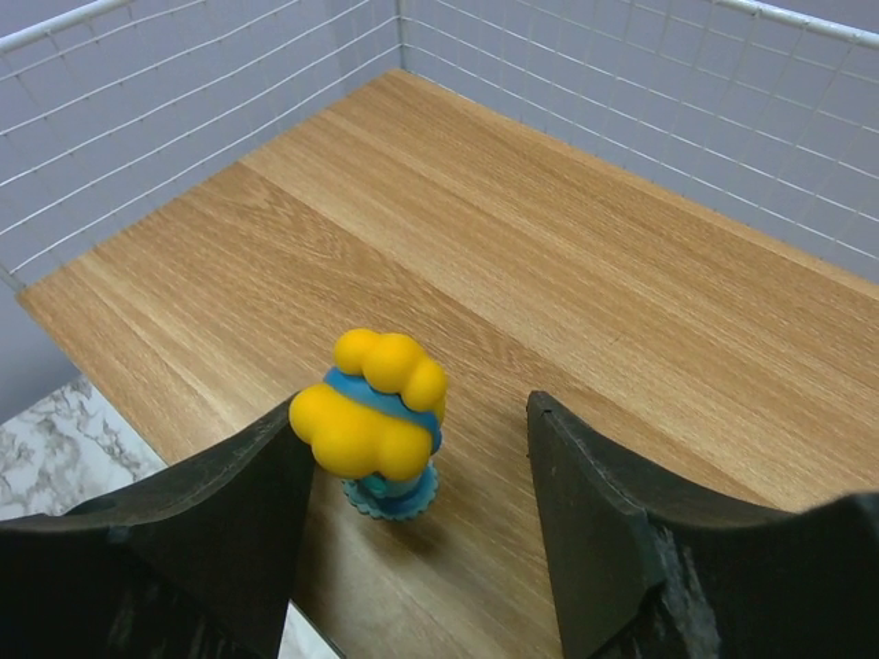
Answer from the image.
how far the yellow toy located at x=371, y=419 from gripper fingers -> 4.9 cm
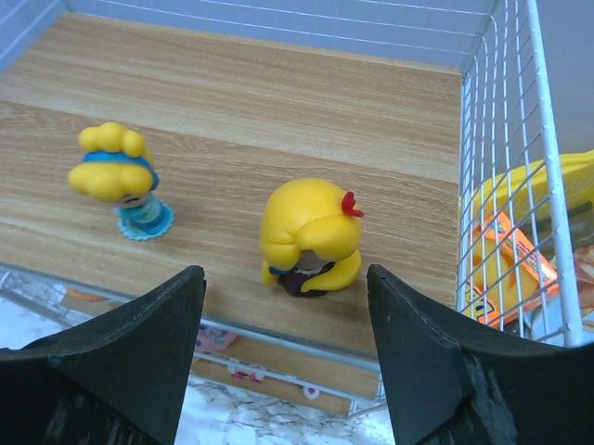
how far the yellow toy located at x=310, y=232 from gripper fingers -> 4.2 cm
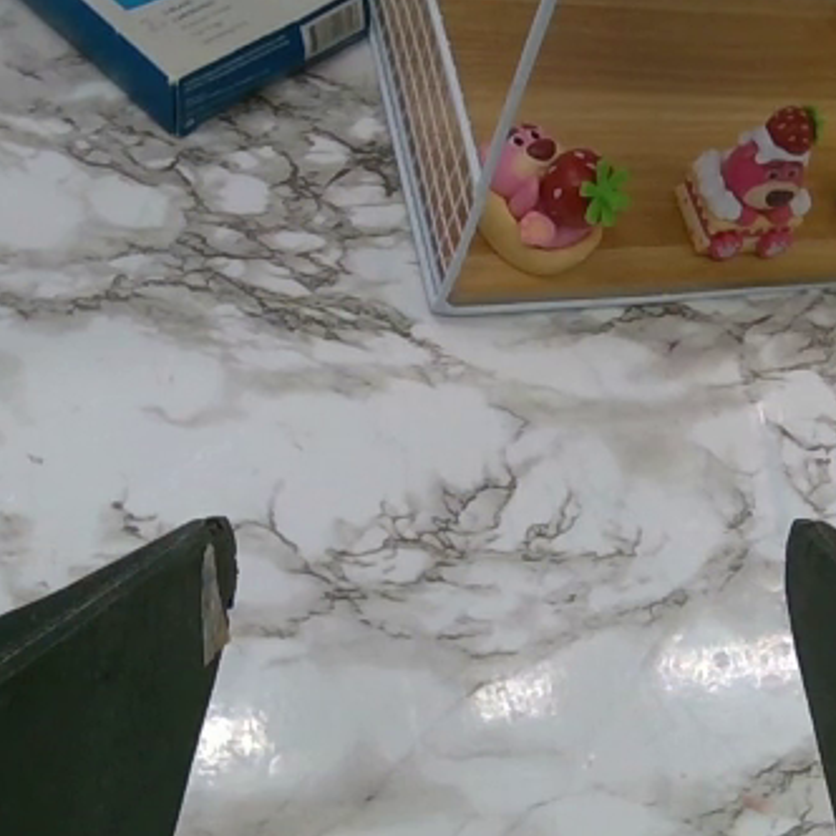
how far the bottom board located at x=655, y=74 from gripper fingers -> 41.0 cm
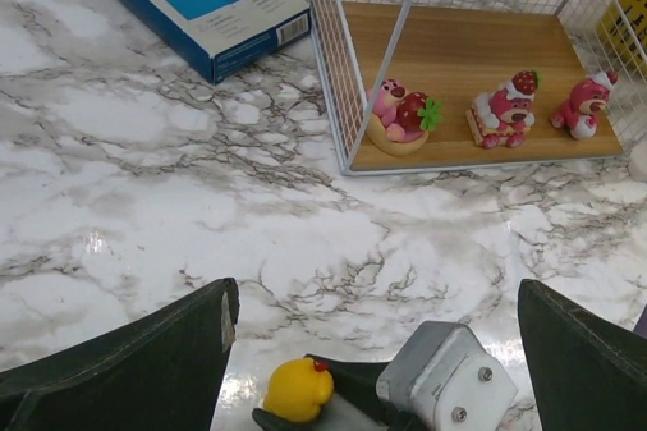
how far the blue-white box located at x=224, y=12 from gripper fingers -> 36.4 cm
